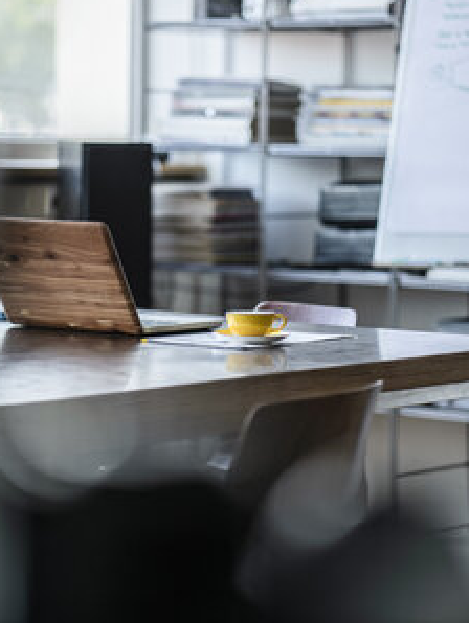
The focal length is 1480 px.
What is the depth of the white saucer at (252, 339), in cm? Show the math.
Opposite edges: (215, 333), (288, 335)
Physical size ~ 11.9 cm
Size in pixels = sqrt((288 - 215)**2 + (335 - 333)**2) = 73 px
Depth = focal length * physical size / size in pixels = 1480 * 11.9 / 73 = 241.3 cm
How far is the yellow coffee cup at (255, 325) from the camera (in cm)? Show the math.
Opposite edges: (225, 323), (286, 323)
Physical size ~ 10.0 cm
Size in pixels = 286 - 225 = 61 px
Depth = focal length * physical size / size in pixels = 1480 * 10.0 / 61 = 242.6 cm
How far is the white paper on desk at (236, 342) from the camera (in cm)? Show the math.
Opposite edges: (146, 338), (349, 338)
Physical size ~ 33.5 cm
Size in pixels = 349 - 146 = 203 px
Depth = focal length * physical size / size in pixels = 1480 * 33.5 / 203 = 244.2 cm
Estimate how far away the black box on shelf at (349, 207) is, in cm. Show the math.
Opposite edges: (318, 204), (379, 204)
Physical size ~ 18.5 cm
Size in pixels = 379 - 318 = 61 px
Depth = focal length * physical size / size in pixels = 1480 * 18.5 / 61 = 448.9 cm
